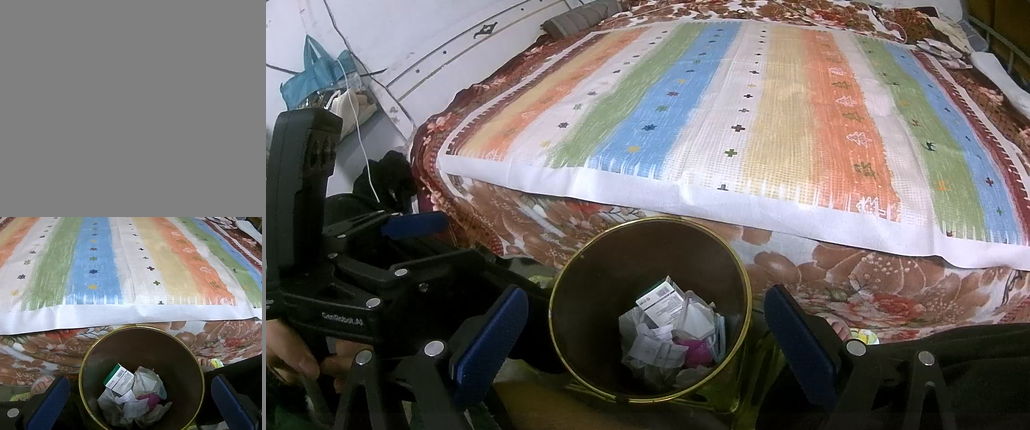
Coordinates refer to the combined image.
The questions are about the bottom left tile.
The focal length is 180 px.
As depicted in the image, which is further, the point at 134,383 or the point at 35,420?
the point at 134,383

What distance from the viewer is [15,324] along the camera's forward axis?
31.4cm

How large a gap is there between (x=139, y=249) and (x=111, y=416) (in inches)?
19.46

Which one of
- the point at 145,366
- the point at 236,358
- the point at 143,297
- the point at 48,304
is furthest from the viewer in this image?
the point at 236,358

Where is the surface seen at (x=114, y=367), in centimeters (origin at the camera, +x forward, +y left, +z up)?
(46.8, 4.5, -12.0)

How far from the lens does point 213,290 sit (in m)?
0.432

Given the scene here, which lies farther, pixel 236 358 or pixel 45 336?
pixel 236 358

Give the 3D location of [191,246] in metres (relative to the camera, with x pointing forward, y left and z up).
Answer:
(0.610, -0.234, 0.304)

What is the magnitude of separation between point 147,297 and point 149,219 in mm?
582

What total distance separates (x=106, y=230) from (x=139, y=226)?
0.156 metres

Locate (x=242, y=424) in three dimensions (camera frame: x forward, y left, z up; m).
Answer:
(0.063, -0.055, -0.050)

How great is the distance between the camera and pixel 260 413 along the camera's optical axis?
2.34 inches

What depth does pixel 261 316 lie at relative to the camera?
447 mm

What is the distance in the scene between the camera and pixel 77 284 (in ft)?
1.217

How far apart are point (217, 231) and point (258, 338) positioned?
0.685 meters

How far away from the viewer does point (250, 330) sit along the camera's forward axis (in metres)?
0.480

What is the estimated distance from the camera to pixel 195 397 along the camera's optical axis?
325 millimetres

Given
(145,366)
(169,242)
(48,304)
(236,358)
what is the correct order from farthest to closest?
(236,358) → (169,242) → (145,366) → (48,304)

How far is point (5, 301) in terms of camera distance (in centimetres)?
32.1

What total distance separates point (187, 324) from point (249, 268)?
46.0 cm

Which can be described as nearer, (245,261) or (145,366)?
(145,366)

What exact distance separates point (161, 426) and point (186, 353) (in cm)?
19.2

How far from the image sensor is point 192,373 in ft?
1.188
